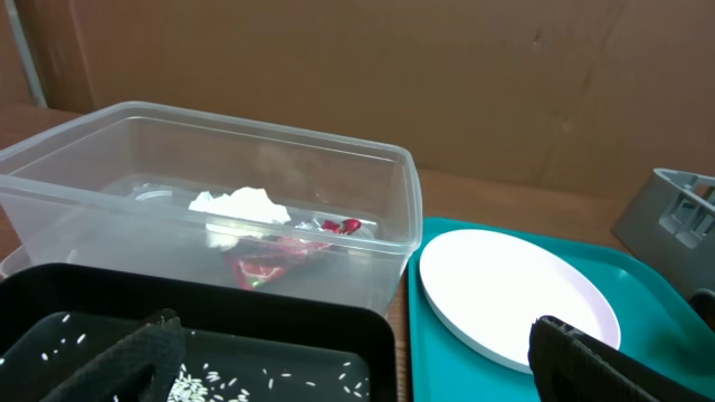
is point [94, 379] behind point [172, 41] depth-wise
(yes/no) Answer: No
What's the camera's distance to point [575, 47], in centimeters? Answer: 51.7 cm
Does point [569, 361] lie farther from the camera than point [276, 332]? (yes/no) Answer: No
i need the depth for point [313, 31]
Measure in centimeters. Answer: 53.5 cm
